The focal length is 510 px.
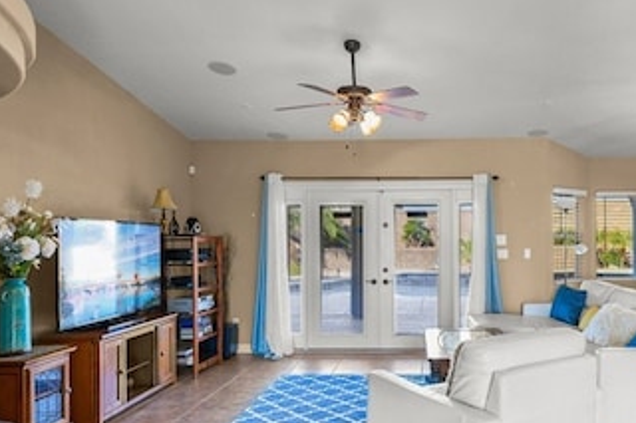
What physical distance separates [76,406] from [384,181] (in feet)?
13.0

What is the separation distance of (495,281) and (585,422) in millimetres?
3841

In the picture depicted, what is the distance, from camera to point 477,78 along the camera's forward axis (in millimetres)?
4679

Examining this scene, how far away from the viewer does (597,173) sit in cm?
638

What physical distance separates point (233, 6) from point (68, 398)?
9.70 feet

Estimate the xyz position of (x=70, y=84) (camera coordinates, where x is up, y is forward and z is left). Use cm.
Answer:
(99, 466, 192)

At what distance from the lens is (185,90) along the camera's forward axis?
541 centimetres

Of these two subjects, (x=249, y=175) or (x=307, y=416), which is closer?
(x=307, y=416)

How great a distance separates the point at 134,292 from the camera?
4.78m

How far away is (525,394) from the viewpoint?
75.7 inches

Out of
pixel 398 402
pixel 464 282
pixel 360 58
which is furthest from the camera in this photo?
pixel 464 282

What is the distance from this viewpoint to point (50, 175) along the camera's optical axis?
4.36 metres

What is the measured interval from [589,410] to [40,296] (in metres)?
4.01

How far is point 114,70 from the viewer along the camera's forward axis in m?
5.09

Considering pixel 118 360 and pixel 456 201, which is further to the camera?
pixel 456 201

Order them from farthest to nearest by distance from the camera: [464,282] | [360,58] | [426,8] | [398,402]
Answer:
1. [464,282]
2. [360,58]
3. [426,8]
4. [398,402]

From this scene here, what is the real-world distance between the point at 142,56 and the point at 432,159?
3271 mm

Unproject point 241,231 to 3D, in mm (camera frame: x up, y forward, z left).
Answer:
(-282, 6602, 876)

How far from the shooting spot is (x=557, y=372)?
6.59ft

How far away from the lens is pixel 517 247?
19.5ft

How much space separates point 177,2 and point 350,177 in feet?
9.77

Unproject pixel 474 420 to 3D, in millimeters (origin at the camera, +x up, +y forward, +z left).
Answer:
(-842, 1894, -633)
